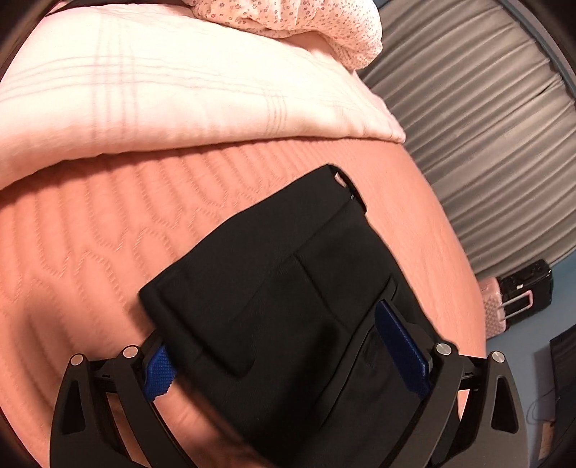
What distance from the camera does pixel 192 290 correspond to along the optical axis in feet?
0.310

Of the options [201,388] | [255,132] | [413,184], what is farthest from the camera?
[413,184]

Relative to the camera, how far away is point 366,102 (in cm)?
53.7

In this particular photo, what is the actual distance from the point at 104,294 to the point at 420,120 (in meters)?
1.822

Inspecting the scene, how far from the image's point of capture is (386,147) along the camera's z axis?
2.005ft

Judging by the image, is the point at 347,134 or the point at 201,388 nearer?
the point at 201,388

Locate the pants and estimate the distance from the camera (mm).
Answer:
(273, 288), 123 mm

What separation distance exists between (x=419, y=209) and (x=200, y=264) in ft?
1.903

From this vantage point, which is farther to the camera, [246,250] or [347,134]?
[347,134]

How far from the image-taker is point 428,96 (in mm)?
1115

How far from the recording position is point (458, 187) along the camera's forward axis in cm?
122.9

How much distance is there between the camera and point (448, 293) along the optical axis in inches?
16.61

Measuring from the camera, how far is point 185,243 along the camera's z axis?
0.378 feet

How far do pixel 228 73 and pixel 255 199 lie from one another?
124 mm

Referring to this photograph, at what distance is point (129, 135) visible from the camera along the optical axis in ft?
0.313

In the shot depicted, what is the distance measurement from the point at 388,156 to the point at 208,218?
589mm

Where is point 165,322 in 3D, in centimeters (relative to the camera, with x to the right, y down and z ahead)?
(-5.3, 3.5, 8.2)

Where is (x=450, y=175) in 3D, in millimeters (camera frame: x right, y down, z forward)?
(1167, -475, 1232)

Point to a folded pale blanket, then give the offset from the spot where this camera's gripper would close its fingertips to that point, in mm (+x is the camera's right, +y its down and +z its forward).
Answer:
[143,90], offset (-89, -130, -37)
